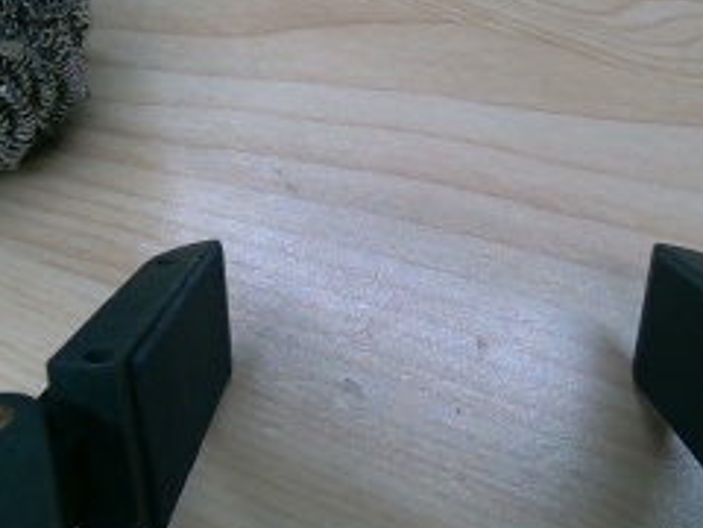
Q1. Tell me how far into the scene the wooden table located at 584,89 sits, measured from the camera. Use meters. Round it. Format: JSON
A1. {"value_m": 0.13}

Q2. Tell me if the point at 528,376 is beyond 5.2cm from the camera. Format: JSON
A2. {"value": true}

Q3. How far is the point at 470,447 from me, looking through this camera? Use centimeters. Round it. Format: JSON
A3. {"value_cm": 10}

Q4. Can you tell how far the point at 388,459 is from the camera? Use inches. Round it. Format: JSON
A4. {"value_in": 4}

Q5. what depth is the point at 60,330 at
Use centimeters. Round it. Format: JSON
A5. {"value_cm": 11}

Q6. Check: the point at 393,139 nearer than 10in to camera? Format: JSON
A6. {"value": true}

